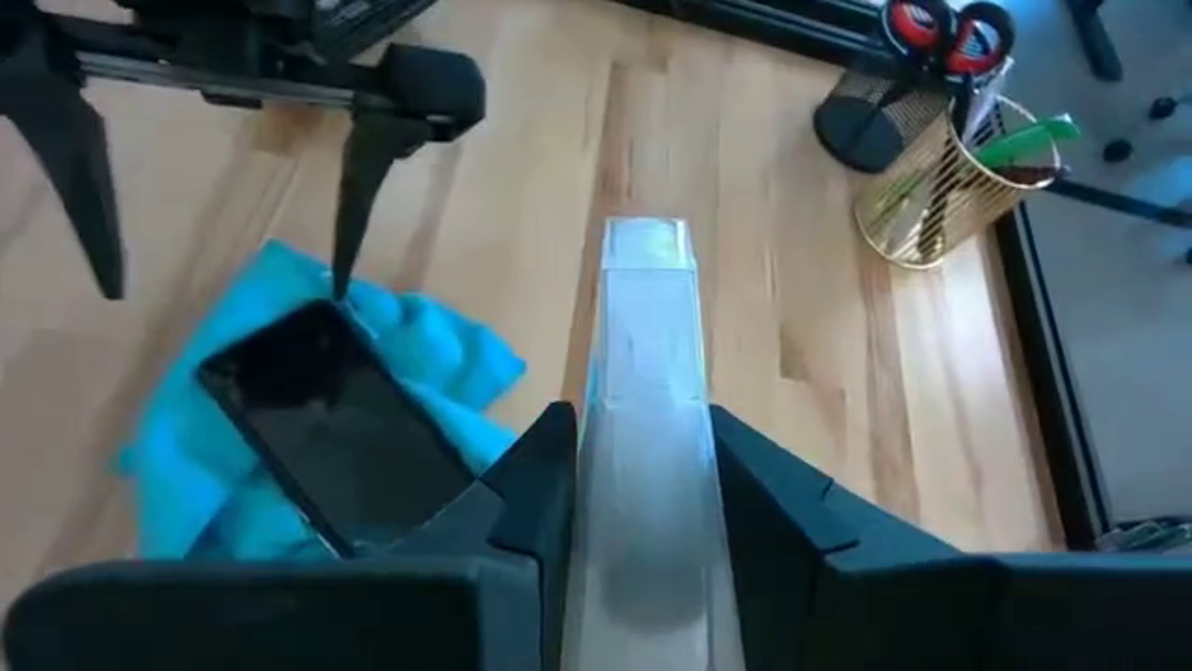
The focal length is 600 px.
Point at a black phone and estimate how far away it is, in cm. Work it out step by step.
Position in the image: (362, 459)
Opposite edges: (272, 473), (395, 380)
Span in pixels = √((395 - 272)² + (473 - 380)²) = 154 px
True span ≈ 7.2 cm
Depth = focal length · true span / span in pixels = 600 · 7.2 / 154 = 28.1 cm
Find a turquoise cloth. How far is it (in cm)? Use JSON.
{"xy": [216, 511], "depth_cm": 26.4}
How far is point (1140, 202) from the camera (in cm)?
198.4
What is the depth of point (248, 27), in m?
0.21
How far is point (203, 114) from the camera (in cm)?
39.0
